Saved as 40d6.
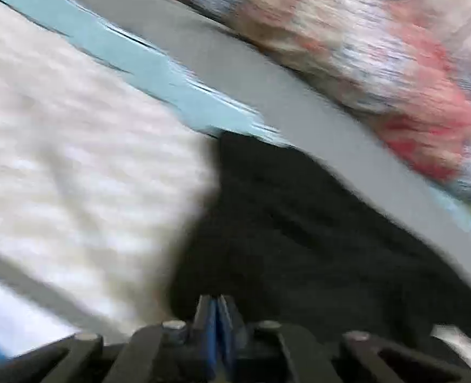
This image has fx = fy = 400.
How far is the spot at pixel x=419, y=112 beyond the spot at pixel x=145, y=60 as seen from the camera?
21.5 centimetres.
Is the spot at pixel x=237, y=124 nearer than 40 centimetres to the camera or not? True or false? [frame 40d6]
False.
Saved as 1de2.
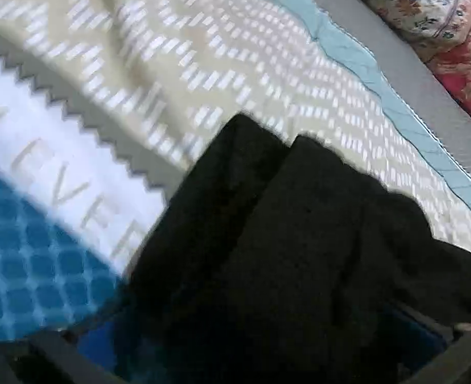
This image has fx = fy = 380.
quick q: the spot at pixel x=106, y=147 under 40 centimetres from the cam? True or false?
True.
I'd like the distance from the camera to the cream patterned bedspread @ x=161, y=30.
20.7 centimetres.
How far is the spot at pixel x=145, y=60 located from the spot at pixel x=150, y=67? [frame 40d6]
1.4 centimetres.
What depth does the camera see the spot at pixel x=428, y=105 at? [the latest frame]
49.5 centimetres.
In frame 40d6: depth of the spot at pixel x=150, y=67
45.8 centimetres.
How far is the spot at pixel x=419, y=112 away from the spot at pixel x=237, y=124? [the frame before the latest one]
38.8 centimetres.
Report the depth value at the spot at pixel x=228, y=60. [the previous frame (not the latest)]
56.3 centimetres.
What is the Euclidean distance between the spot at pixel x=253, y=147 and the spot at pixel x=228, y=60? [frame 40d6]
16.7 centimetres.
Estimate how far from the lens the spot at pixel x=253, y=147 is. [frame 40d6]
47.5 centimetres.
